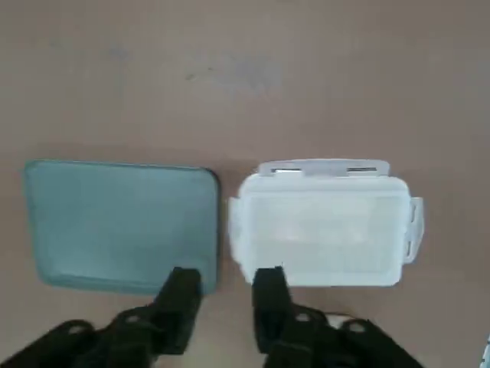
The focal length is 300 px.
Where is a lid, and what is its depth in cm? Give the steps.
Location: (112, 225)
Opposite edges: (30, 223), (217, 232)
Span in pixels = √((217 - 30)² + (232 - 223)²) = 187 px
True span ≈ 35.3 cm
Distance = focal length × true span / span in pixels = 300 × 35.3 / 187 = 56.6 cm
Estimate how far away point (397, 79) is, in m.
0.451
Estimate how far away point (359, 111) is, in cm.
46.6
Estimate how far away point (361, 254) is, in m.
0.422
